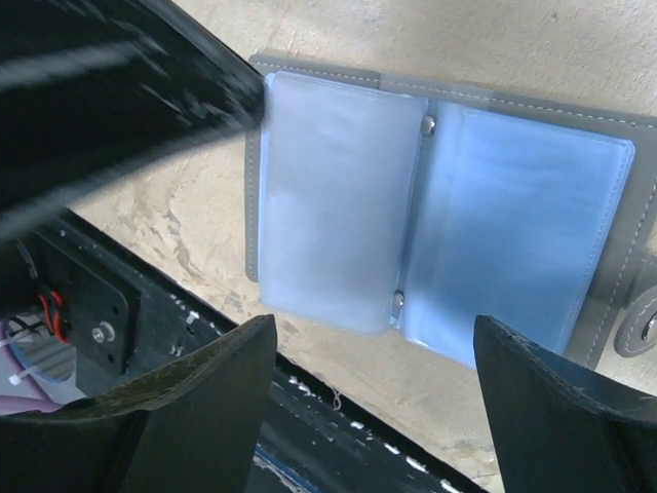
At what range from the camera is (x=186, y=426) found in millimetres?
82

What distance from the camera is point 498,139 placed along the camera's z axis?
0.141 metres

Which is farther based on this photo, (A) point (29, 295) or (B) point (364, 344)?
(A) point (29, 295)

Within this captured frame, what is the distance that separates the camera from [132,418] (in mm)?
67

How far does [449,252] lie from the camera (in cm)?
16.2

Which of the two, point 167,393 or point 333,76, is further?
point 333,76

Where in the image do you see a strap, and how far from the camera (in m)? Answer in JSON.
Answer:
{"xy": [654, 308], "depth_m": 0.140}

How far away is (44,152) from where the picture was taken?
85mm

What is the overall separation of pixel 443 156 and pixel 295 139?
6.2 cm

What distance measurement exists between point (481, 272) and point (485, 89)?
0.064 metres

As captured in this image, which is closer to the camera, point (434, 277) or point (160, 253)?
point (434, 277)

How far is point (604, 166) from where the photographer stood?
0.125 meters

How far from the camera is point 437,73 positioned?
155 mm

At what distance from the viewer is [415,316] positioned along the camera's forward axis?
0.583 ft

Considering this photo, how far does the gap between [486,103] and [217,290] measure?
169mm

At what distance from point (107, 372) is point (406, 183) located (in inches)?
10.15

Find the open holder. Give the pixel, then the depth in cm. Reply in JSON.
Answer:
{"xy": [450, 226], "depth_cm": 15.9}

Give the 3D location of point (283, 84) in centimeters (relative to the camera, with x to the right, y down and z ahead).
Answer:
(-1.7, -6.4, 17.9)

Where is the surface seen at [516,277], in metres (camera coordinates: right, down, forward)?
(0.067, 0.011, 0.151)
